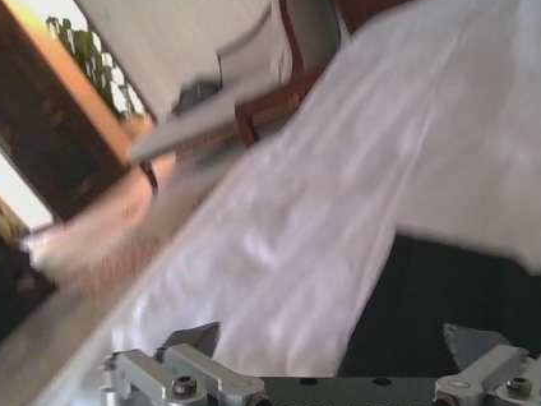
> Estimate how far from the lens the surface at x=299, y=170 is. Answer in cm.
Roughly 75.2 cm from the viewpoint.
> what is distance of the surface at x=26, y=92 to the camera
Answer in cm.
449.5 cm or so.
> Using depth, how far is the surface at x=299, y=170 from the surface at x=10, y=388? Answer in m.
My estimate is 2.170 m.
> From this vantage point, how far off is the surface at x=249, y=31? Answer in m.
The camera is 3.725 m from the surface at x=249, y=31.
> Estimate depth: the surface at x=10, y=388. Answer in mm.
2312 mm or so.
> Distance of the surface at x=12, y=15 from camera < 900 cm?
yes
